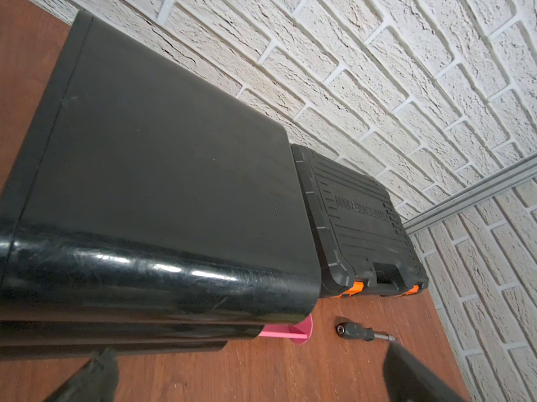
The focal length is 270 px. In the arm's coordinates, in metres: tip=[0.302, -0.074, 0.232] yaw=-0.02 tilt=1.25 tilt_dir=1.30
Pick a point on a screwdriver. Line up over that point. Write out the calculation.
Screwdriver: pixel (352, 330)
Spot straight below the gripper: (192, 374)
Gap right in the picture ≈ 0.355 m
Gap up in the picture ≈ 0.109 m
Picture right, in the arm's axes = (cos(yaw), sin(yaw)) = (cos(-0.02), sin(-0.02)) = (1.000, -0.020)
Picture up, in the arm's axes = (-sin(yaw), cos(yaw)) = (0.020, 1.000)
Move = gap right · picture right + gap up · picture up = 0.355 · (1.000, -0.020) + 0.109 · (0.020, 1.000) = (0.357, 0.102) m
Goal = tip + move = (0.302, -0.074) + (0.357, 0.102) = (0.659, 0.028) m
Length of the move = √(0.357² + 0.102²) = 0.371 m
Lined up already (within 0.02 m)? 0.371 ≥ 0.02, so no
